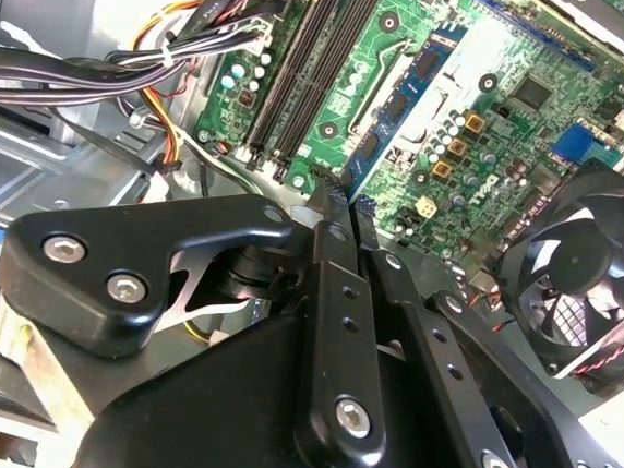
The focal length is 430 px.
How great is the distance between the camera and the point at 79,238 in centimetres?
7.7

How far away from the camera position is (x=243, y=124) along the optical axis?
0.950 ft

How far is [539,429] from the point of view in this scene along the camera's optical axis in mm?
85

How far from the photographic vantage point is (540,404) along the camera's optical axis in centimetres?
8.9

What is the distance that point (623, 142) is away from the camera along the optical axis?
0.267 m

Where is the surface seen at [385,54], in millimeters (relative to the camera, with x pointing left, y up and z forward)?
(-45, 110, 265)

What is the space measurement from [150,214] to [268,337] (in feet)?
0.122

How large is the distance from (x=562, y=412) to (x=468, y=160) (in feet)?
0.779

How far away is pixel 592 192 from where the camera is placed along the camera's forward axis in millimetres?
240

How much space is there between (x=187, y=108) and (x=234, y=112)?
33mm

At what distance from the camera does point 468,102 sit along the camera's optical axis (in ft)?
0.922

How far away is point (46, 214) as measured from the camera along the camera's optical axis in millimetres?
77

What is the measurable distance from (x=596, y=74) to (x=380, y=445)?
300 mm

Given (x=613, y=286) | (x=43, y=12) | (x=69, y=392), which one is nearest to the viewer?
(x=69, y=392)

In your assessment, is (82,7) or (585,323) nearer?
(585,323)

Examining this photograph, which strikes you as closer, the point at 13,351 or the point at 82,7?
the point at 13,351

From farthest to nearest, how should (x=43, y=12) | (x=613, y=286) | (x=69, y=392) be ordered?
(x=43, y=12) > (x=613, y=286) > (x=69, y=392)

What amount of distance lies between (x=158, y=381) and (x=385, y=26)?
250 mm

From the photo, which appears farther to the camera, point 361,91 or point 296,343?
point 361,91

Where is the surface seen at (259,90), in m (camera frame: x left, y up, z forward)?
(0.033, 0.091, 0.272)

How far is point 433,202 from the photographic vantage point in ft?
1.040

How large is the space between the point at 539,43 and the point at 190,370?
287mm

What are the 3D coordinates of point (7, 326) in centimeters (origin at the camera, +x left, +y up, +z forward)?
(5.4, -1.6, 7.4)
